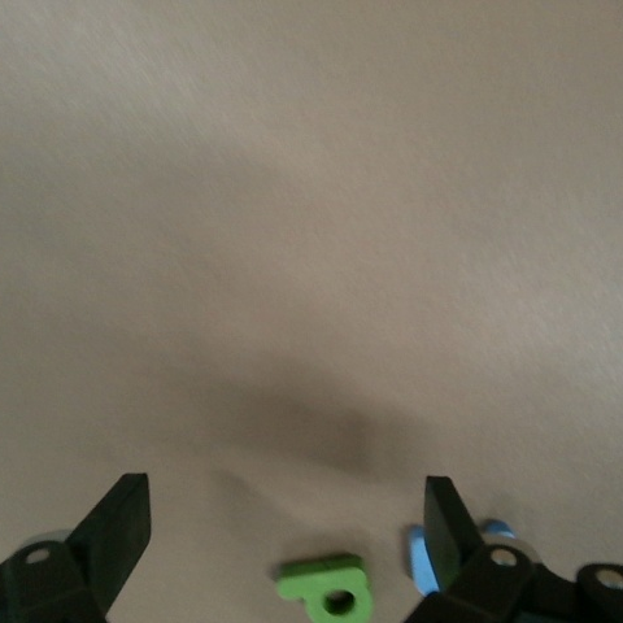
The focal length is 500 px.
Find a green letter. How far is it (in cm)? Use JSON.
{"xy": [329, 587], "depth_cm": 17.6}
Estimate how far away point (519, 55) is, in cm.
15.6
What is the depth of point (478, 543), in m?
0.115
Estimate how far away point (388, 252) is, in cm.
16.6
